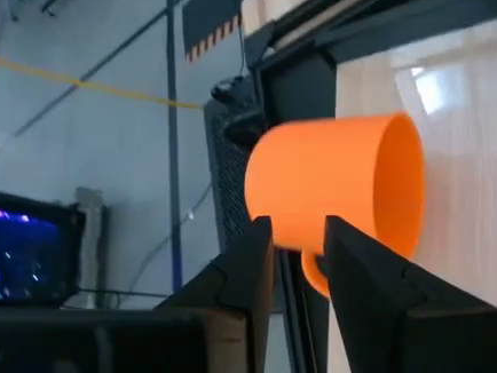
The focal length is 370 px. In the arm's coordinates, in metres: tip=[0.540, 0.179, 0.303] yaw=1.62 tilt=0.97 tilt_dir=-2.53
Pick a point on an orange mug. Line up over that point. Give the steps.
Orange mug: at (337, 184)
Where the gripper would land: (443, 286)
Offset right in the image ≈ -0.022 m
Offset up in the image ≈ 0.044 m
Image right, in the arm's axes = (cos(yaw), sin(yaw)) = (cos(1.62), sin(1.62)) = (-0.049, 0.999)
Image up, in the arm's axes = (-sin(yaw), cos(yaw)) = (-0.999, -0.049)
Move = offset right × image right + offset up × image up = -0.022 × (-0.049, 0.999) + 0.044 × (-0.999, -0.049) = (-0.043, -0.024) m
Target = tip + move = (0.540, 0.179) + (-0.043, -0.024) = (0.497, 0.155) m
Length of the move = √((-0.043)² + (-0.024)²) = 0.049 m
Lined up already (within 0.02 m)? 0.049 ≥ 0.02, so no
